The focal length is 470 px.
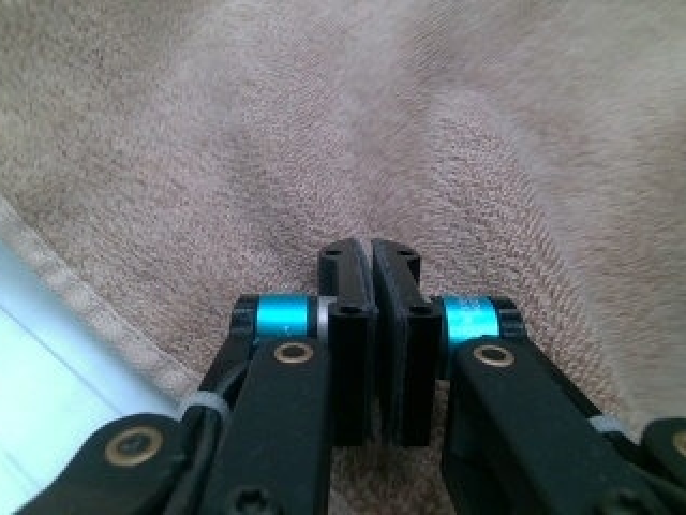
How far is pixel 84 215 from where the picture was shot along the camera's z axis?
111mm

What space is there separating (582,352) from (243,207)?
85mm

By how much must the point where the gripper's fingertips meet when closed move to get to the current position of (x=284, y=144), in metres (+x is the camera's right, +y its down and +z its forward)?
(-0.021, -0.040, 0.021)

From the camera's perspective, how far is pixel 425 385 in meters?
0.080

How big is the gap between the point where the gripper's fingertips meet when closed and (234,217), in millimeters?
36

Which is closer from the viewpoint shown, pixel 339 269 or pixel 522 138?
pixel 339 269

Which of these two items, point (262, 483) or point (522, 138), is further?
point (522, 138)

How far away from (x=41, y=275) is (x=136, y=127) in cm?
5.0

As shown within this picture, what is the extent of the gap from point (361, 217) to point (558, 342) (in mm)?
54

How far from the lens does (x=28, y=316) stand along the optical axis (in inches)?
4.34

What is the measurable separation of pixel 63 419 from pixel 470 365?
88 millimetres

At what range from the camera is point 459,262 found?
113 mm

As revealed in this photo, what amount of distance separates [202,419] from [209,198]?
0.228 feet

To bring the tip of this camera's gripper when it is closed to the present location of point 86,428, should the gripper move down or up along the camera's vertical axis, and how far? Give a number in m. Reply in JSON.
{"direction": "down", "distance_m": 0.030}

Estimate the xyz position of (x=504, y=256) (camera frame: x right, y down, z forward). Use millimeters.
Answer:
(39, 0, 116)

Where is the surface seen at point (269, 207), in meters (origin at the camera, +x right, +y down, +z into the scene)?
(-0.019, -0.013, 0.118)

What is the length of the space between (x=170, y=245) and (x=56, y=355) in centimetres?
3.8

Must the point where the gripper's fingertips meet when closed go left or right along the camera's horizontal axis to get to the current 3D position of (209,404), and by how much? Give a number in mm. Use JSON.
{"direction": "left", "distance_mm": 23}

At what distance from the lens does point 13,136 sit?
0.121 m

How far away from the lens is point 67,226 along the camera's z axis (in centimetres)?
10.6

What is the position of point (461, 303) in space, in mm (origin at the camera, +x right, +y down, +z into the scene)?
(21, 8, 84)

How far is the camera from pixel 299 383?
0.065 metres

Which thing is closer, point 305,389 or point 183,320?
point 305,389

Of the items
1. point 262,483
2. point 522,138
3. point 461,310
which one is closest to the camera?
point 262,483

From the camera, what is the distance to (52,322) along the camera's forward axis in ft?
0.361

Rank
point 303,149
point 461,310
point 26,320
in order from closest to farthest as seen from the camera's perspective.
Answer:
1. point 461,310
2. point 26,320
3. point 303,149

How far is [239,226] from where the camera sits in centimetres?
11.4
